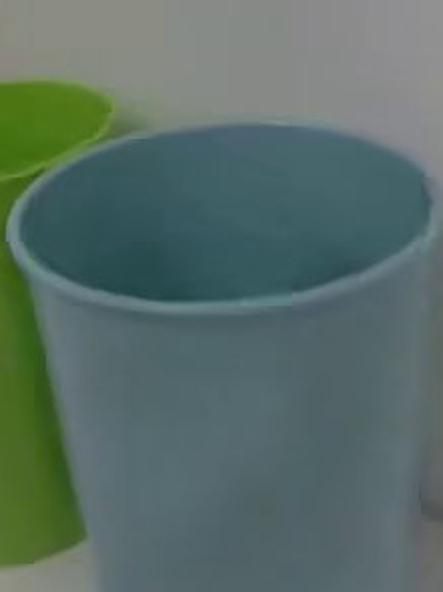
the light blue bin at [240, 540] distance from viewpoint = 30.2 centimeters
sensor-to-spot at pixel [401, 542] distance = 35.5 centimeters
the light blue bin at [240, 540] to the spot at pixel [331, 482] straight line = 4.0 centimeters
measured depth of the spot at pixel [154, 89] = 43.1 centimeters
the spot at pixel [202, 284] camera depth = 39.5 centimeters
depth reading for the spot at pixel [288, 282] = 38.9 centimeters
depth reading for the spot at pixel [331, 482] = 29.5 centimeters
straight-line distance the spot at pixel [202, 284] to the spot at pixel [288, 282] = 4.3 centimeters
